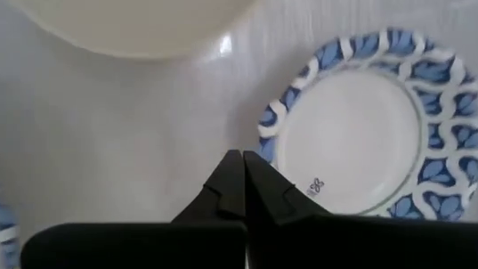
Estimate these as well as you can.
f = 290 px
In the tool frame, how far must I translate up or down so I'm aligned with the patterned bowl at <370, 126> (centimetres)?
Down: 3.7 cm.
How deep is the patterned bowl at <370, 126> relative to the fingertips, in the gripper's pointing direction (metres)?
0.125 m.
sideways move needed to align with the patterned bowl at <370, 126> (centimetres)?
Right: 12.3 cm.
